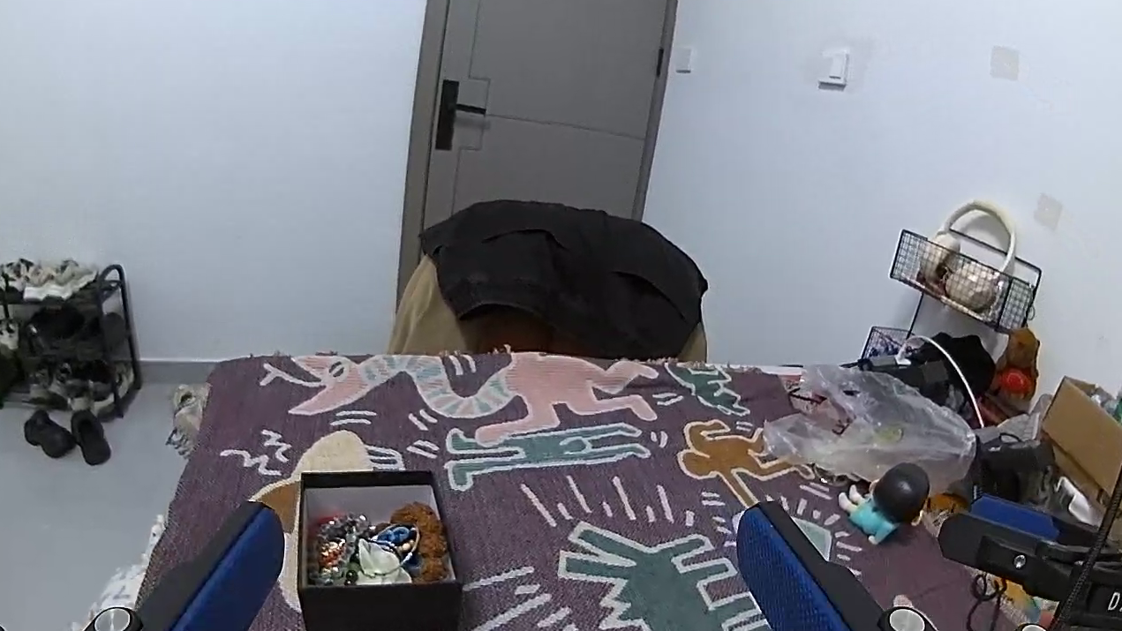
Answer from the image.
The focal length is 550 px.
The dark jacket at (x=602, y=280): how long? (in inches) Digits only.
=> 19.1
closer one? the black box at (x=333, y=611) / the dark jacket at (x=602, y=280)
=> black box
